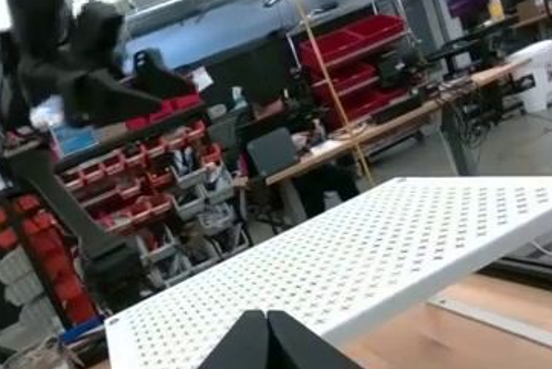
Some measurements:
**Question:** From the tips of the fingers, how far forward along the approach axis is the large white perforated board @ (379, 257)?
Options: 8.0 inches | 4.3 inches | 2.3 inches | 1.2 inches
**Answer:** 8.0 inches

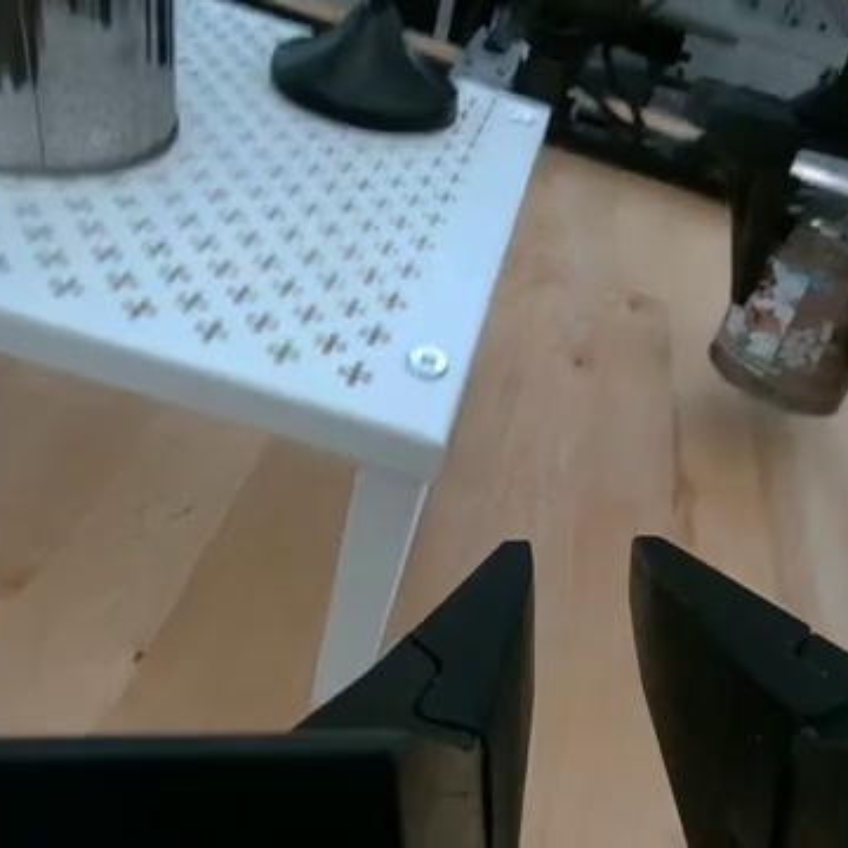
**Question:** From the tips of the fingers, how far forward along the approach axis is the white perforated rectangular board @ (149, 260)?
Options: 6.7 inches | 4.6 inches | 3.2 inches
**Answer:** 3.2 inches

